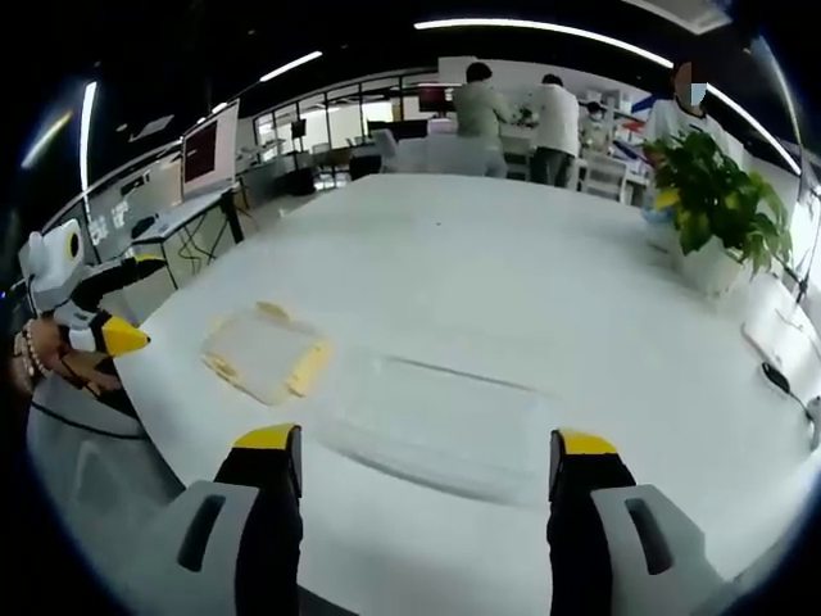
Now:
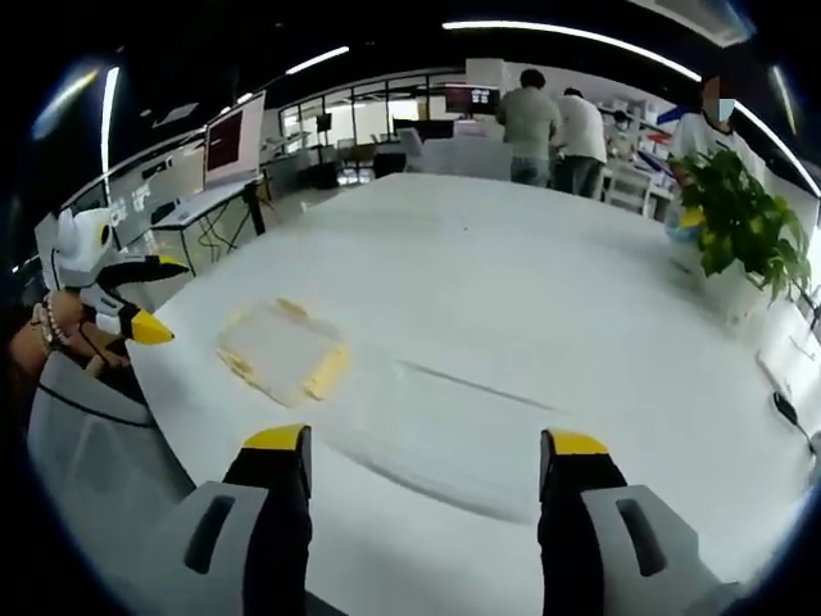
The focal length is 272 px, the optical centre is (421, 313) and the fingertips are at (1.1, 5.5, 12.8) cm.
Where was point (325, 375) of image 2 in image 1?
[306, 372]
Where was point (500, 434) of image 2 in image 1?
[485, 418]
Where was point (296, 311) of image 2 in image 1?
[277, 313]
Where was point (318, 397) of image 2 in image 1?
[300, 393]
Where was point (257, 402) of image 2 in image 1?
[242, 403]
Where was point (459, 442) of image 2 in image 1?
[445, 429]
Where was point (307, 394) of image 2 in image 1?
[289, 392]
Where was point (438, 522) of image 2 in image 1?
[431, 510]
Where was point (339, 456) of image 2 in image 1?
[326, 451]
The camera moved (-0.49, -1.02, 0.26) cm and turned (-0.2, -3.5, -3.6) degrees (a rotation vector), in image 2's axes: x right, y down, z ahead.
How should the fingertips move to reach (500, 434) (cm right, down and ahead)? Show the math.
Same point in image 1: (485, 418)
Lens distortion: too large to triangulate
Depth by eye ≈ 20.4 cm
Right of the camera ≈ 6.6 cm
Down from the camera ≈ 10.1 cm
From the fingertips = (right, down, depth) - fingertips = (6.6, 10.1, 20.4) - (1.1, 5.5, 12.8) = (5.5, 4.6, 7.6) cm
Is that point where the fingertips would close? no
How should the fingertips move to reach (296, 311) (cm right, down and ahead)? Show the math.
Same point in image 1: (277, 313)
Lens distortion: small
Corrected for the turn = (277, 313) rotated by (0.2, 3.5, 3.6) degrees = (298, 304)
Parallax in y = 304 - 311 = -7 px, too small to triangulate
Depth by eye ≈ 31.9 cm
Right of the camera ≈ -15.7 cm
Down from the camera ≈ -0.3 cm
From the fingertips = (right, down, depth) - fingertips = (-15.7, -0.3, 31.9) - (1.1, 5.5, 12.8) = (-16.8, -5.8, 19.1) cm
Is that point where the fingertips would close? no
